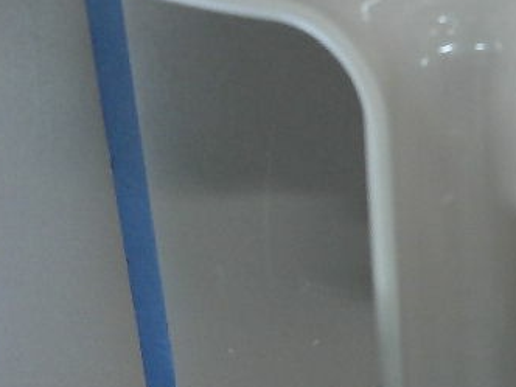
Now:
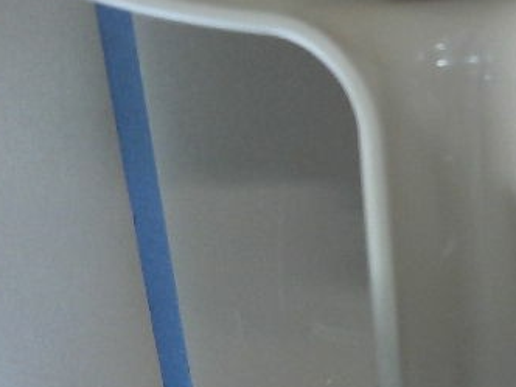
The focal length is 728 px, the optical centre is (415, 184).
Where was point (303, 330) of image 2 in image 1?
[292, 292]
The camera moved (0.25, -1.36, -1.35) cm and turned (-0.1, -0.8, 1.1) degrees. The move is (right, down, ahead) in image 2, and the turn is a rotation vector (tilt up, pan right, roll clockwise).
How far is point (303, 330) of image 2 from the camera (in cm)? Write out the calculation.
In image 1: (292, 292)
Lens distortion: small
Corrected for the turn = (292, 292) rotated by (0.1, 0.8, -1.1) degrees = (305, 293)
Disparity in y = 293 - 330 = -37 px
Pixels from centre = 293 - 184 = 109 px
Depth = (focal length * move down - pixels from centre * move ahead) / disparity = (728 * (-1.36) - 109 * (-1.35)) / (-37) = (-990.08 - (-147.15)) / (-37) = -842.93 / (-37) = 22.8 cm
